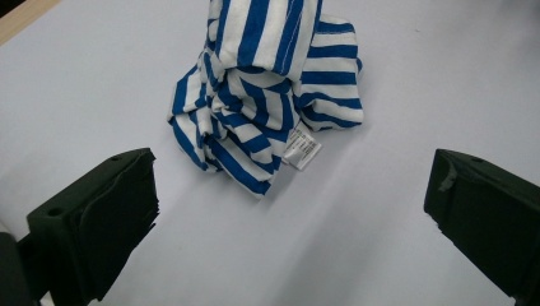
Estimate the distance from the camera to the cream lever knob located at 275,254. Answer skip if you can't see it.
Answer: skip
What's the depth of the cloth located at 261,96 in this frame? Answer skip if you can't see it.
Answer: 6.2 in
